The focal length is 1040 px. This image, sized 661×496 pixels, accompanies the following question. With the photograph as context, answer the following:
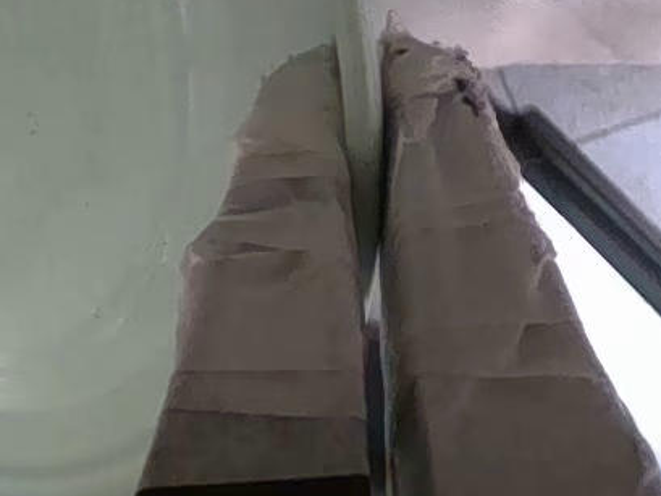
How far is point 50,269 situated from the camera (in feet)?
0.630

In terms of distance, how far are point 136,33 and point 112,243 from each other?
3.9cm

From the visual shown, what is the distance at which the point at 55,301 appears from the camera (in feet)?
0.634

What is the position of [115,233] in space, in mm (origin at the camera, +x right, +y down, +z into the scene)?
(-38, -3, 184)

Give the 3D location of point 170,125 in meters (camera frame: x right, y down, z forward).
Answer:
(-0.027, -0.021, 0.172)

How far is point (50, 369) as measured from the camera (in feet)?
0.647

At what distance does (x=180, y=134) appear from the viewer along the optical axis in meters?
0.171

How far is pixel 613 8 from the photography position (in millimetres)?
185

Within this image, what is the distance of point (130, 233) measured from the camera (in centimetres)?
18.2

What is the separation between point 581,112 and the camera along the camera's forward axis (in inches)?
26.94

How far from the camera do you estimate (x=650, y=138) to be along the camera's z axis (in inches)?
26.29

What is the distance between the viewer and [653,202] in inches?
26.89

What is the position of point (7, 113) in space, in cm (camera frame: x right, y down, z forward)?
(-5.8, -2.4, 18.3)
